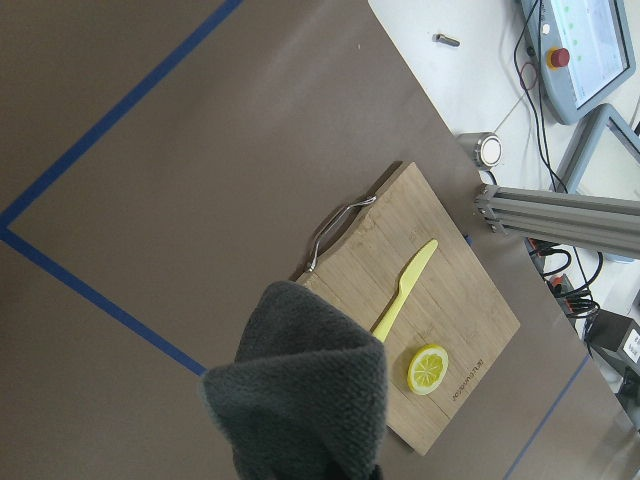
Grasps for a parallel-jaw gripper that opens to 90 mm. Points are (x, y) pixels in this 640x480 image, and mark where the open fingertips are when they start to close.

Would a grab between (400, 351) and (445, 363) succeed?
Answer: Yes

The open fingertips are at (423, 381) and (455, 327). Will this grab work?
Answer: No

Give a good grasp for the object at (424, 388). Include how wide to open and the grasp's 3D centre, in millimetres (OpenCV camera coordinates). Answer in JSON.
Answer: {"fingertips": [[403, 395], [437, 335]], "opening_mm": 88, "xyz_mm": [129, 157, 598]}

